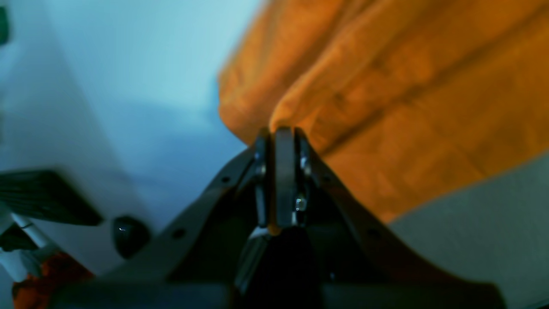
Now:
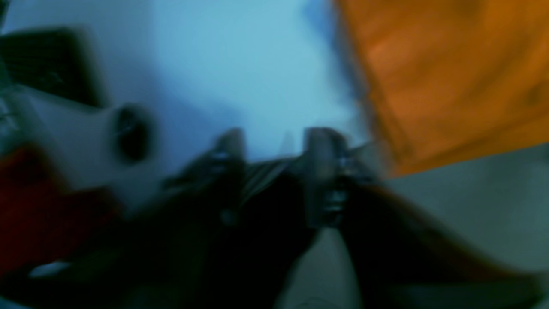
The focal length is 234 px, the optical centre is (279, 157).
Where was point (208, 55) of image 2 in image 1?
[186, 159]
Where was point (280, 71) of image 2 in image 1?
hidden
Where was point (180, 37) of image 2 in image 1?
[159, 151]
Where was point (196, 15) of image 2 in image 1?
[164, 132]
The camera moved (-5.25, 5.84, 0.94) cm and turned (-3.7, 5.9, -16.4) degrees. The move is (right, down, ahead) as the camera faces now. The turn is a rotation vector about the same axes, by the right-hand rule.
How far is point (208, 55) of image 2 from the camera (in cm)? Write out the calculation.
Match in image 1: (186, 159)
Lens distortion: small
With the camera's turn undone = (186, 159) rotated by (3.7, -5.9, 16.4) degrees = (162, 112)
Disparity in y = 112 − 55 = 57 px
Pixels from centre = 112 − 157 = -45 px
Depth = (focal length × move down − pixels from centre × move ahead) ÷ disparity = (234 × 5.84 − (-45) × 0.94) ÷ 57 = (1366.56 − (-42.3)) ÷ 57 = 1408.86 ÷ 57 = 24.7 cm
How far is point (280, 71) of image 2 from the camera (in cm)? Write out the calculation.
Match in image 1: hidden, so can't triangulate
Estimated depth ≈ 22.4 cm
